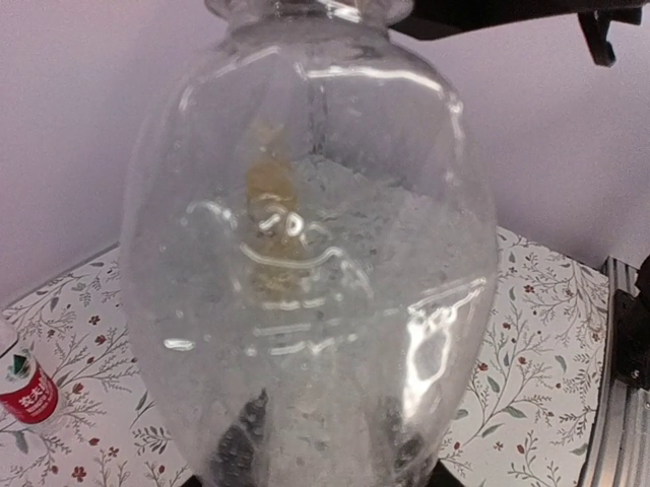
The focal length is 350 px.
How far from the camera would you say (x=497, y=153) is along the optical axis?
0.59 metres

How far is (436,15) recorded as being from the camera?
0.08 metres

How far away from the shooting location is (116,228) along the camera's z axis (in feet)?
1.76

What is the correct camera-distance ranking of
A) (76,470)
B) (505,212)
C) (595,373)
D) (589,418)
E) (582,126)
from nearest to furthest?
(76,470) → (589,418) → (595,373) → (582,126) → (505,212)

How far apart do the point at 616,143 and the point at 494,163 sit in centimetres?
24.7

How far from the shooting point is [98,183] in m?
0.48

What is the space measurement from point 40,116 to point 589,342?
834 mm

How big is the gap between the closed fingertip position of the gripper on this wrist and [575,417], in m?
0.37

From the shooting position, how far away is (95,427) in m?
0.27

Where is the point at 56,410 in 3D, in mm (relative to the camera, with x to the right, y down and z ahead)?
(-266, 172, 247)

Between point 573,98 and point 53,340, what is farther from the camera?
point 573,98

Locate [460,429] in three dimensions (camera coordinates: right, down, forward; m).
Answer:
(0.137, 0.188, 0.287)

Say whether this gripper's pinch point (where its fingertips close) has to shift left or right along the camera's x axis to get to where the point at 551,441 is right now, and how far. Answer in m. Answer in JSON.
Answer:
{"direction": "right", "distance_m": 0.238}

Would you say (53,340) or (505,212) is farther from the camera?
(505,212)

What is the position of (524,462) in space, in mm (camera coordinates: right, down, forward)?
(197, 217, 248)

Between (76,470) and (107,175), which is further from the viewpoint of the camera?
(107,175)

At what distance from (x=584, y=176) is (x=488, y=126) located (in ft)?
0.68

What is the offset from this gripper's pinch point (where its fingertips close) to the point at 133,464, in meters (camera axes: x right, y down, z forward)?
(-0.177, 0.160, 0.151)

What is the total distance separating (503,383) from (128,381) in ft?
1.36

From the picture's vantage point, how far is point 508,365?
1.137 ft

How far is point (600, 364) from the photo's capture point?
1.083ft

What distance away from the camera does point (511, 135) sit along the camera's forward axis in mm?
556

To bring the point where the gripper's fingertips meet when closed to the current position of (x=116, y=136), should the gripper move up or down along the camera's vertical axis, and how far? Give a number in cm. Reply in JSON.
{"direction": "up", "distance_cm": 21.8}

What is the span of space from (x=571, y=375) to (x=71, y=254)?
2.474 ft

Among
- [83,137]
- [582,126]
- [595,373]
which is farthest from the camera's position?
[582,126]

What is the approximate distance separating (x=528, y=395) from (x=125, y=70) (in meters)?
0.70

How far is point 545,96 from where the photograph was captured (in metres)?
0.48
